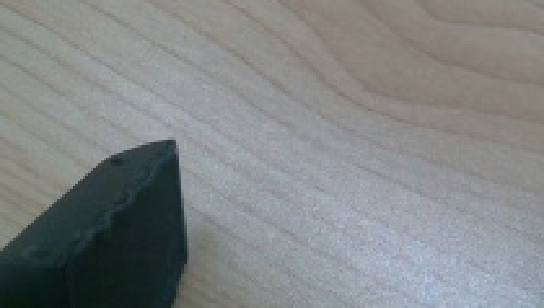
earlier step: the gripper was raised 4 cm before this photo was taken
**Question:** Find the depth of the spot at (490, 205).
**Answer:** The spot at (490, 205) sits 10.2 centimeters from the camera.

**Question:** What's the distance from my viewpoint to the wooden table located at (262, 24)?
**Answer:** Measured from the camera, the wooden table located at (262, 24) is 12.9 centimeters away.

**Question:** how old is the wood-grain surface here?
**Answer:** i can't tell how old the surface is from a photo.

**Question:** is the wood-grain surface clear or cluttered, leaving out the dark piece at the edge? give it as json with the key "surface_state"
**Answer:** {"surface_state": "clear"}

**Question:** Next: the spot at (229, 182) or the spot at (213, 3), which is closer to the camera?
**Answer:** The spot at (229, 182) and the spot at (213, 3) differ in depth, and the closer of them is the spot at (229, 182).

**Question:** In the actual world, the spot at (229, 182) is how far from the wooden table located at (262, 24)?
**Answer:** Going straight from the spot at (229, 182) to the wooden table located at (262, 24) covers 3.9 centimeters.

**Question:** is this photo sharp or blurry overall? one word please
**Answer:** blurry

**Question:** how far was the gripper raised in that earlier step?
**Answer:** it was raised 4 cm.

